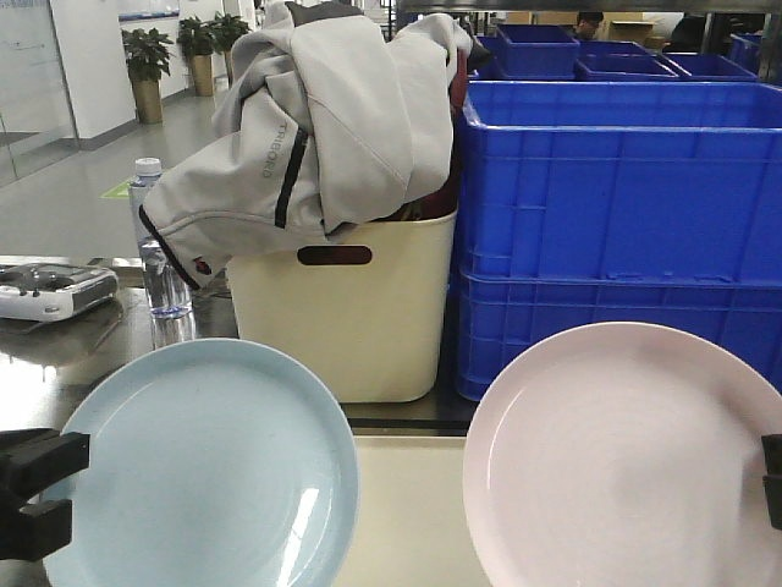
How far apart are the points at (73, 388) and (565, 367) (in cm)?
63.1
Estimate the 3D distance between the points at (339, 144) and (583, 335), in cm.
25.0
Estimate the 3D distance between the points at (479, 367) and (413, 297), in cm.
12.6
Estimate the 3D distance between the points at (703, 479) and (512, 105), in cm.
64.0
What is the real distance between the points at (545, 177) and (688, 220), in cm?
15.5
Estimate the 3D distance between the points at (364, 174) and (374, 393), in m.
0.29
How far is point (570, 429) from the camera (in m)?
0.36
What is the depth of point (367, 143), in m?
0.50
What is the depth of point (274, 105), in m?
0.50
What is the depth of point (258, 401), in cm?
39.9
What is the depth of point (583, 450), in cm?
35.1
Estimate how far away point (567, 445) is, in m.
0.35
